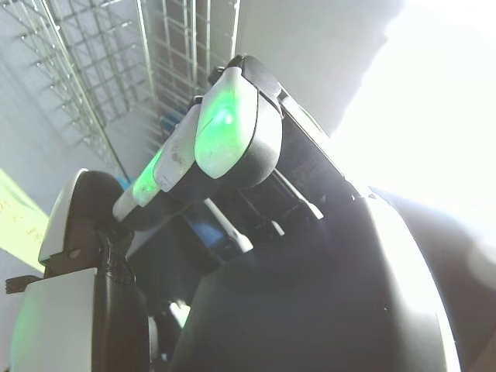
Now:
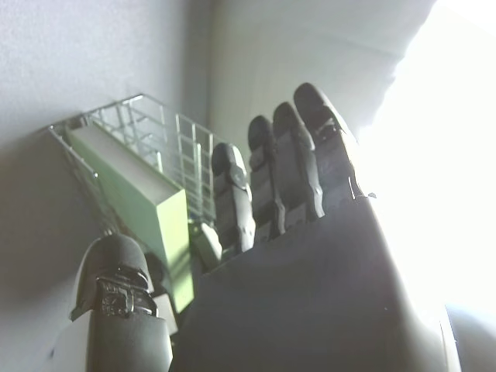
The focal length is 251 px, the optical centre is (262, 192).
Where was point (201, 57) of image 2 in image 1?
out of view
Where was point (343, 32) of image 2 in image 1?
out of view
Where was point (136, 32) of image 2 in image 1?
out of view
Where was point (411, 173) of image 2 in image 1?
[455, 52]
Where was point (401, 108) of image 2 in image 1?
out of view
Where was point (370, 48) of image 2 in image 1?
out of view
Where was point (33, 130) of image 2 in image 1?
out of view
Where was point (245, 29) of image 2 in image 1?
out of view
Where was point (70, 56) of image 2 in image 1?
out of view
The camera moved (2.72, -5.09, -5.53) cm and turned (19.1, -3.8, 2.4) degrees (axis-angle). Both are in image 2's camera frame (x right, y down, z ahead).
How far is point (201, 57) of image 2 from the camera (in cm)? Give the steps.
Match in image 1: out of view, so can't triangulate
Depth by eye ≈ 37.2 cm
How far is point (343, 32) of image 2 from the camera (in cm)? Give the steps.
Match in image 1: out of view, so can't triangulate
Depth by eye ≈ 31.6 cm
